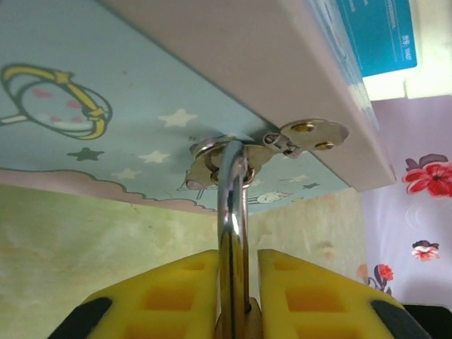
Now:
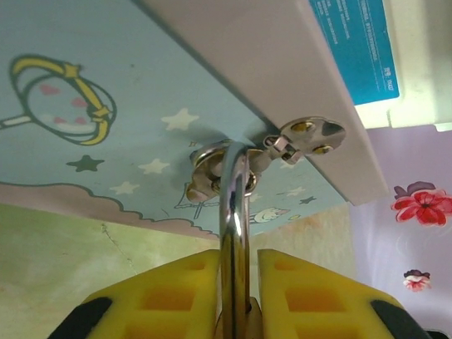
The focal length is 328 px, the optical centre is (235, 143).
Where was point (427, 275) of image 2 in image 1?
[436, 245]
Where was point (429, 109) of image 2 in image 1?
[447, 79]
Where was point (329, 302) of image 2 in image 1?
on the gripper
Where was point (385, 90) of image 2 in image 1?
[402, 59]
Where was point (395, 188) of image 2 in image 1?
[407, 160]
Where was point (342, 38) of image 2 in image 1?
[360, 5]
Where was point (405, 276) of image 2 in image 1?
[413, 246]
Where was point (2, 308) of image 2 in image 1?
[36, 270]
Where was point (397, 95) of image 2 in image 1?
[415, 64]
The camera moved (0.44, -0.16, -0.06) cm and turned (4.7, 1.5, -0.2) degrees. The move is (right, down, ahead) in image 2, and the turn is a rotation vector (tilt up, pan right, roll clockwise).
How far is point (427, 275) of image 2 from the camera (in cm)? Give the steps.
Match in image 1: (436, 245)
Lens distortion: small
Without the rotation = (436, 245) rotated by (-4.7, -1.5, 0.2) degrees = (430, 274)
Disparity in x = 430 - 427 = 3 px, too small to triangulate
Depth by eye: about 58.5 cm
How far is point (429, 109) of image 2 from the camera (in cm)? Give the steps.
Match in image 1: (447, 79)
Lens distortion: small
Without the rotation = (447, 79) rotated by (-4.7, -1.5, 0.2) degrees = (433, 108)
Disparity in x = 433 - 429 = 4 px, too small to triangulate
Depth by eye: about 33.1 cm
